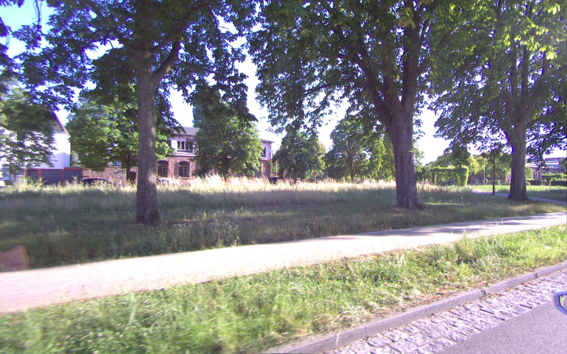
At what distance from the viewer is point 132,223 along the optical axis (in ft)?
23.0

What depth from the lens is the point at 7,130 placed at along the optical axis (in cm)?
2340

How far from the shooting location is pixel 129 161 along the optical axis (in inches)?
1136

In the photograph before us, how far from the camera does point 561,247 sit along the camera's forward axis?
6293 millimetres

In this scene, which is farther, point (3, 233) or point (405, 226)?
point (405, 226)

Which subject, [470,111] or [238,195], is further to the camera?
[470,111]

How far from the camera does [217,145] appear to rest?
3428cm

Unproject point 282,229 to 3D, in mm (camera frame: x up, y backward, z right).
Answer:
(-1228, -7443, -93)

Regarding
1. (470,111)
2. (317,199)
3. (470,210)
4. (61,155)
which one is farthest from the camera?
(61,155)

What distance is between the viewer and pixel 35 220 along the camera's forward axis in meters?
7.45

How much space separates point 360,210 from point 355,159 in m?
31.1

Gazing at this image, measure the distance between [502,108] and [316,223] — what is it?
626 inches

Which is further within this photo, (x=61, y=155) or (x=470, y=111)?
(x=61, y=155)

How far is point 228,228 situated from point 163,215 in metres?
2.94

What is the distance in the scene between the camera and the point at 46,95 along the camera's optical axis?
27.8ft

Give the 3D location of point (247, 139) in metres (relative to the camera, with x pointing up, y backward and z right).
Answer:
(4.52, -34.45, -4.54)

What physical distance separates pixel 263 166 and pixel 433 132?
31.7 metres

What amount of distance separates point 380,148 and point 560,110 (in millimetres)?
24099

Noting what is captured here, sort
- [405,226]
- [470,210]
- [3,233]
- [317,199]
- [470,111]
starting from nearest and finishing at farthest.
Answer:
[3,233] < [405,226] < [470,210] < [317,199] < [470,111]

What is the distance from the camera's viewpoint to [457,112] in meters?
19.6

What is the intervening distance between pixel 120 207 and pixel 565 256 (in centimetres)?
1251

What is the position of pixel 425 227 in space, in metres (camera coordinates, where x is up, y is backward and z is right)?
(-1.36, -8.55, 4.11)

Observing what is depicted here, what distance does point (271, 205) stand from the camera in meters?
12.2
